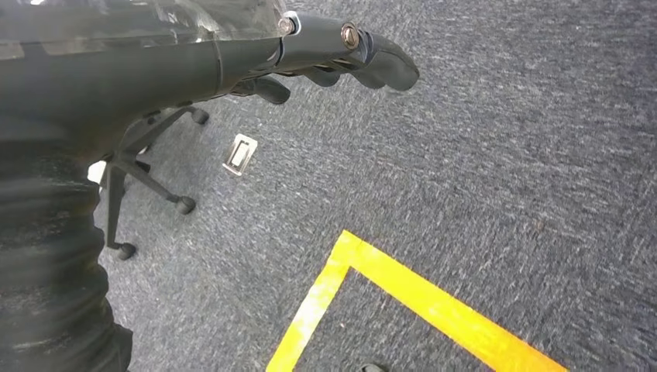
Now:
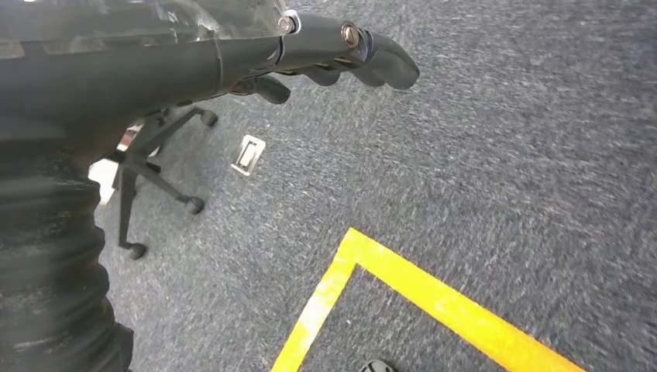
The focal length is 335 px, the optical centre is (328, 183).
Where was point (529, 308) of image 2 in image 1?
[523, 314]
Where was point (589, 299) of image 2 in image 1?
[582, 305]
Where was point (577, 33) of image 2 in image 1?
[572, 38]
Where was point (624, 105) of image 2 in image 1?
[617, 111]
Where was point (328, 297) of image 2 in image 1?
[321, 300]
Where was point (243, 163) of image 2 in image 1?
[235, 162]
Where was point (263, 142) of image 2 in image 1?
[255, 142]
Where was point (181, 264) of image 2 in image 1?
[172, 265]
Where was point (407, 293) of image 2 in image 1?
[401, 297]
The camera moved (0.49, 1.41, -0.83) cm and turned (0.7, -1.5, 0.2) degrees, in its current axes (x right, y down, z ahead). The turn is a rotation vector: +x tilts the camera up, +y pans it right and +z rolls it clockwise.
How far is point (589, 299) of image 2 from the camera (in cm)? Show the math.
Match in image 1: (582, 305)
Lens distortion: small
Without the rotation = (582, 305) rotated by (-0.7, 1.5, -0.2) degrees = (598, 311)
Parallax in y = 311 - 299 = 12 px
Pixels from centre = 311 - 183 = 128 px
Depth = (focal length * move down - pixels from centre * move ahead) / parallax = (335 * 1.41 - 128 * (-0.83)) / 12 = (472.35 - (-106.24)) / 12 = 578.59 / 12 = 48.2 cm
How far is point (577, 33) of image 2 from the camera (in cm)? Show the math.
Match in image 1: (572, 38)
Lens distortion: small
Without the rotation = (572, 38) rotated by (-0.7, 1.5, -0.2) degrees = (584, 39)
Parallax in x = 584 - 577 = 7 px, too small to triangulate
Depth ≈ 61.4 cm
